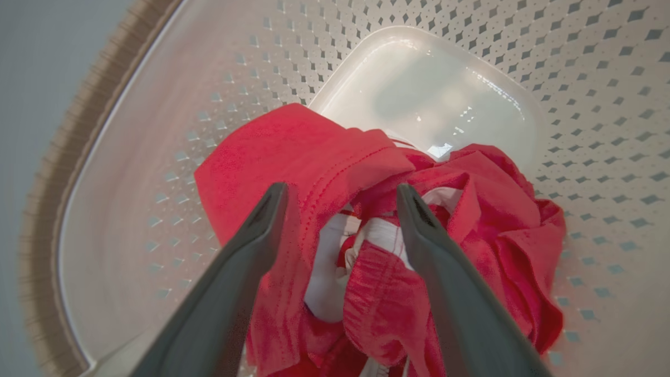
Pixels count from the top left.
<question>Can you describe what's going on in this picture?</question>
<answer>Two dark gripper fingers reach down into a pale plastic basket with small diamond-shaped holes in its walls. At the bottom lies crumpled red fabric with some white parts and visible stitching. The smooth, shiny floor of the basket shows beside it.</answer>
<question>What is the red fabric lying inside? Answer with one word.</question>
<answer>Basket</answer>
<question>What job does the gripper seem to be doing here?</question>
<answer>Picking up fabric from a basket</answer>
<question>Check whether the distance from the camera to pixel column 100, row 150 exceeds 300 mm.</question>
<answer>nope</answer>
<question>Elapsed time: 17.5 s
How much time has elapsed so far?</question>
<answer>So far, 17.5 seconds have elapsed.</answer>
